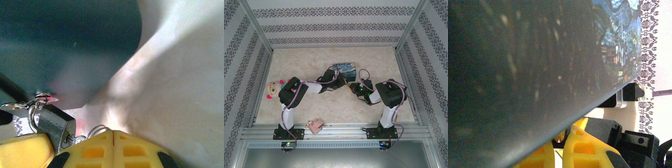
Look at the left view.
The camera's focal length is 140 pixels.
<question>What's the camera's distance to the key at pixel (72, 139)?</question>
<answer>9.9 centimetres</answer>
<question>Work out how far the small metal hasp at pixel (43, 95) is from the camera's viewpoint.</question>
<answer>10.0 centimetres</answer>
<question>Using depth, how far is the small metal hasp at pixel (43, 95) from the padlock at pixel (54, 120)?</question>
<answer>2.1 centimetres</answer>
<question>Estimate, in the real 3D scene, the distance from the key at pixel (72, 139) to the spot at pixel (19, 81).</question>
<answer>5.3 centimetres</answer>
